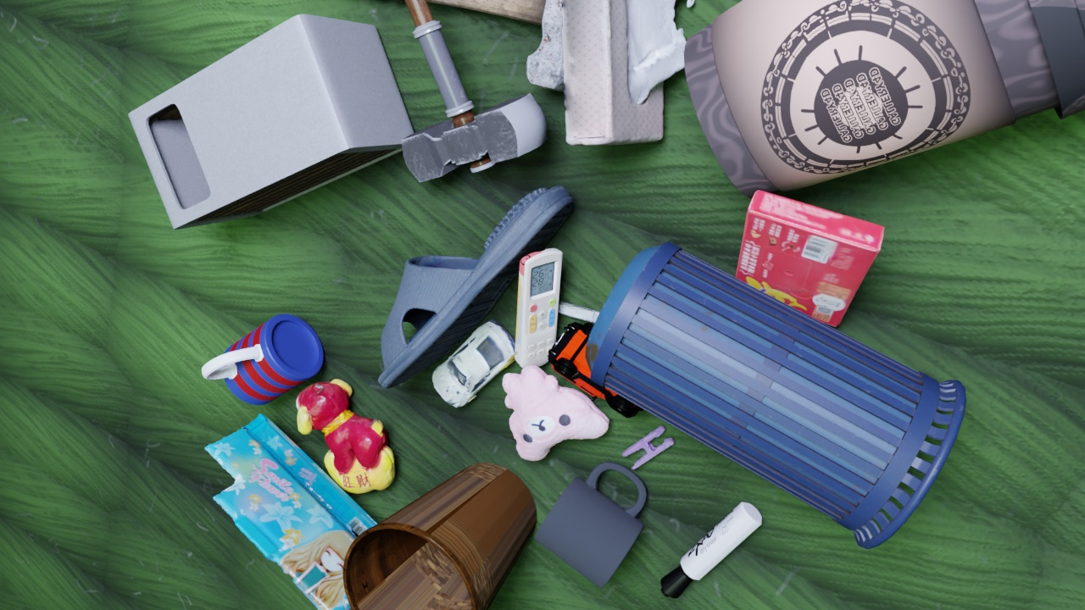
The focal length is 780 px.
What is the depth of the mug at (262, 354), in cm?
81.9
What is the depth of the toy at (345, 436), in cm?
83.0
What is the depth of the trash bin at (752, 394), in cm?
59.9
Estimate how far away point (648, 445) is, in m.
0.715
